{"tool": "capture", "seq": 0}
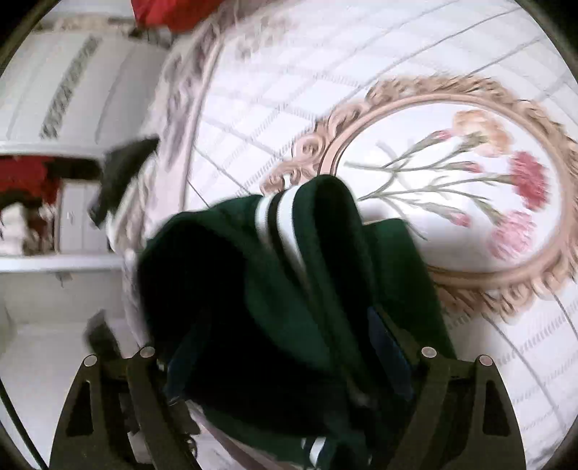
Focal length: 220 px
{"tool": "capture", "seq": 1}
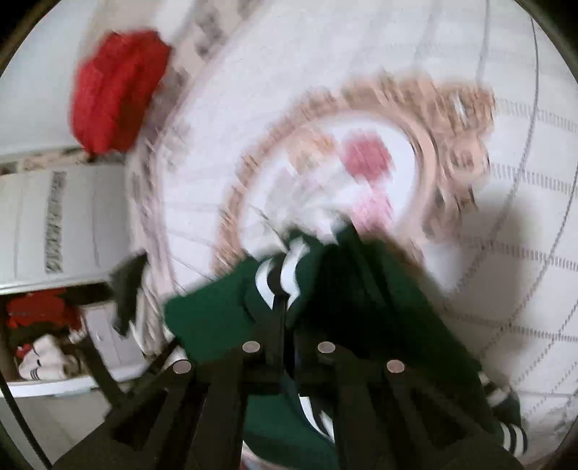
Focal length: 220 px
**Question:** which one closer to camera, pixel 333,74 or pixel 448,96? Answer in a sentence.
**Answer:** It looks like pixel 448,96 is nearer.

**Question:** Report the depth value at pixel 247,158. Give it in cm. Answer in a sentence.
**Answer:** It's 27.0cm away.

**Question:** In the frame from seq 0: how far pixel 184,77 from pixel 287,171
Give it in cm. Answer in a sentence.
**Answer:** That's roughly 47.8cm.

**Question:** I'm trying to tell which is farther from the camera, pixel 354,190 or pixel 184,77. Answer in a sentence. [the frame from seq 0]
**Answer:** I'd go with pixel 184,77.

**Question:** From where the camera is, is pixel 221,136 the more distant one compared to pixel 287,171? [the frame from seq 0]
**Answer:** yes

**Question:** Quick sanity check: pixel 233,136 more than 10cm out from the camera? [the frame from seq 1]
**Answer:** yes

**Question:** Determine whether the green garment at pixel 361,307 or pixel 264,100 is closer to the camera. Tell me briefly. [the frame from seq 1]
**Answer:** Going with the green garment at pixel 361,307.

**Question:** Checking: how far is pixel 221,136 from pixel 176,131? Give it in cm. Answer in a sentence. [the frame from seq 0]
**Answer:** It comes to 18.7cm.

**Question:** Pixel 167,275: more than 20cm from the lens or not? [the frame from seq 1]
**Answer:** yes

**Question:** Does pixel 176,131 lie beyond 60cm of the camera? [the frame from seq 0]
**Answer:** no

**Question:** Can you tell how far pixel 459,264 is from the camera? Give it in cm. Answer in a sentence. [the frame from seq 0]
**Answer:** Its depth is about 12.5cm.

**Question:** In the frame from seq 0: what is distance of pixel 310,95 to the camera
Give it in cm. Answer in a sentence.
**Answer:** I'd say 19.6cm.

